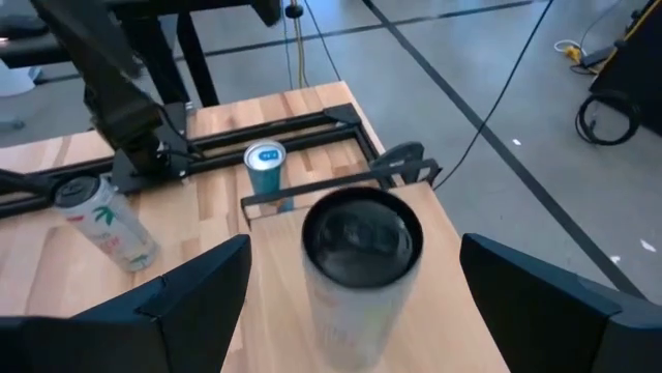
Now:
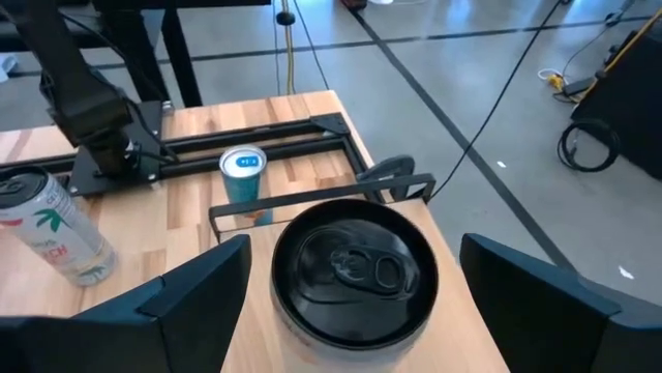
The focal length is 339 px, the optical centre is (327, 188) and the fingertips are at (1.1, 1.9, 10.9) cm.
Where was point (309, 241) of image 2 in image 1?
[327, 221]
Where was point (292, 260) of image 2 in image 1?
[317, 235]
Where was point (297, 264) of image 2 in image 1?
[319, 239]
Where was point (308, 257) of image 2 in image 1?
[328, 233]
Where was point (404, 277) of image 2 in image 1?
[402, 245]
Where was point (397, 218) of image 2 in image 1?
[397, 201]
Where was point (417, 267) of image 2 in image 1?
[410, 237]
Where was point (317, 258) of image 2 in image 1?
[334, 234]
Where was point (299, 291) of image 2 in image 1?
[324, 256]
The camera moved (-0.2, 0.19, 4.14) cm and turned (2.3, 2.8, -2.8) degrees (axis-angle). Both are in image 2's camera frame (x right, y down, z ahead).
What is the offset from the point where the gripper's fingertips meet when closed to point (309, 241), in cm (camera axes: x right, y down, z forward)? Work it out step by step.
In image 1: (327, 221)
Lens distortion: small
Without the rotation = (327, 221) rotated by (-2.3, -2.8, 2.8) degrees = (308, 234)
Disparity in y = 234 - 241 = -7 px, too small to triangulate
Depth ~ 12.2 cm
Right of the camera = (x - centre x) * depth / focal length = (309 - 327) * 12.2 / 339 = -0.6 cm
Down from the camera = (y - centre y) * depth / focal length = (241 - 188) * 12.2 / 339 = 1.9 cm
Offset = (right, down, depth) - fingertips = (-0.6, 1.9, 12.2) - (1.1, 1.9, 10.9) = (-1.7, 0.0, 1.3) cm
Between the fingers? maybe
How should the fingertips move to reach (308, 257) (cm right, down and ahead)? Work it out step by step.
In image 1: (328, 233)
Lens distortion: small, but the shift is too small to rely on once the turn is undone
Depth ~ 11.8 cm
Right of the camera = (x - centre x) * depth / focal length = (308 - 327) * 11.8 / 339 = -0.7 cm
Down from the camera = (y - centre y) * depth / focal length = (257 - 188) * 11.8 / 339 = 2.4 cm
Offset = (right, down, depth) - fingertips = (-0.7, 2.4, 11.8) - (1.1, 1.9, 10.9) = (-1.8, 0.5, 0.9) cm
Between the fingers? maybe
